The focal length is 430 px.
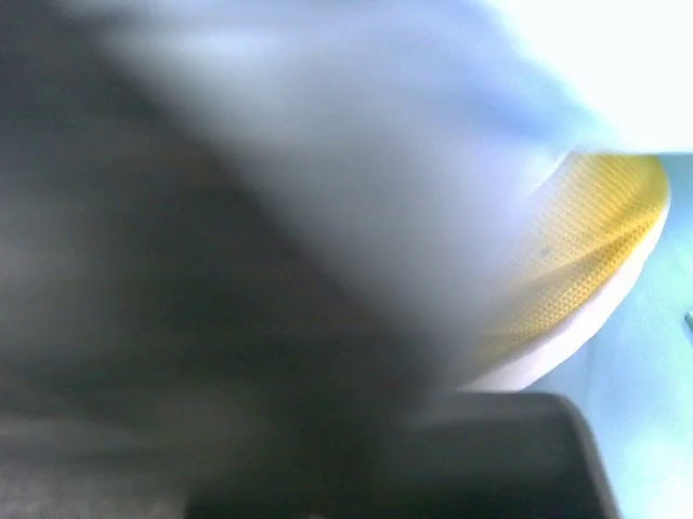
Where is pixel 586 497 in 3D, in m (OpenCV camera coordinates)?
(0.017, 0.016, 0.029)

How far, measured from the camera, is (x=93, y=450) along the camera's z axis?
0.031m

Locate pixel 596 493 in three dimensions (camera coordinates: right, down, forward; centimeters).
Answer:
(1.8, 1.6, 2.9)

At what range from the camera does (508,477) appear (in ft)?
0.098

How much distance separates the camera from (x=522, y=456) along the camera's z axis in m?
0.031

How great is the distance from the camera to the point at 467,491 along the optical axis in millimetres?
30

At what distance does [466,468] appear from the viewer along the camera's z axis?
0.030 metres

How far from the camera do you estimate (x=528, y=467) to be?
0.100ft

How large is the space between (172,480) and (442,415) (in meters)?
0.023

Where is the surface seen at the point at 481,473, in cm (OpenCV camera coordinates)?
(1.0, 1.5, 3.0)

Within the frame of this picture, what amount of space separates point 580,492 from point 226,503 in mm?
36

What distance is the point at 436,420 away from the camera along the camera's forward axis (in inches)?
1.29

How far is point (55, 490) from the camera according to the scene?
0.030m

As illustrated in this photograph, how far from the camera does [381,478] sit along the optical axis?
1.18 inches
